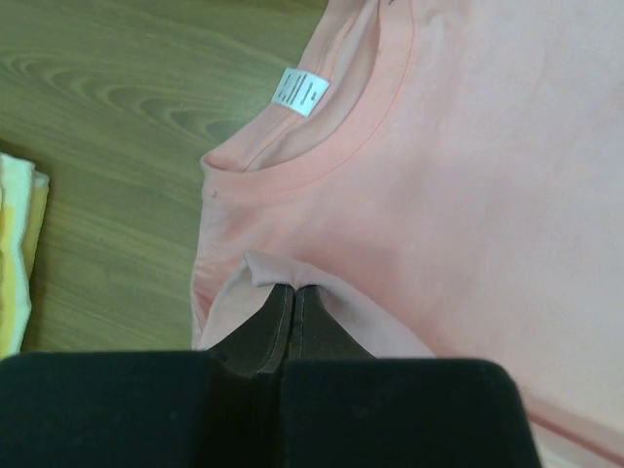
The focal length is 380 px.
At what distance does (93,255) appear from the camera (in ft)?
0.971

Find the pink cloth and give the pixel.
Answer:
(284, 268)

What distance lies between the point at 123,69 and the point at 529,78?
0.892 feet

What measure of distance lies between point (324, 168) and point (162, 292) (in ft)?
0.516

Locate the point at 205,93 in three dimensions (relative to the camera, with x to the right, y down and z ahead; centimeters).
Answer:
(-7.6, -10.1, 26.3)

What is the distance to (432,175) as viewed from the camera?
25.1 cm

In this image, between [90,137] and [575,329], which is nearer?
[575,329]

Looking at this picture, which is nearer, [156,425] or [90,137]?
[156,425]

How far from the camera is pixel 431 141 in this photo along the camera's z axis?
248 mm

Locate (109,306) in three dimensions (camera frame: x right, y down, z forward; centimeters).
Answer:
(-16.3, 5.4, 30.2)

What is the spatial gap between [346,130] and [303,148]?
3.1cm

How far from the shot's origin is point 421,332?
0.870 ft

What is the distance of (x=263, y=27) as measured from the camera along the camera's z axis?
0.822ft

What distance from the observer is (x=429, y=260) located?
0.259 metres

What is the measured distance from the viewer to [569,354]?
0.257 m

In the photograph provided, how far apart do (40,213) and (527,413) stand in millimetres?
387

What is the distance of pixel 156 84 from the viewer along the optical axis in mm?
266

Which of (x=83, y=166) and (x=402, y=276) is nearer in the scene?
(x=402, y=276)
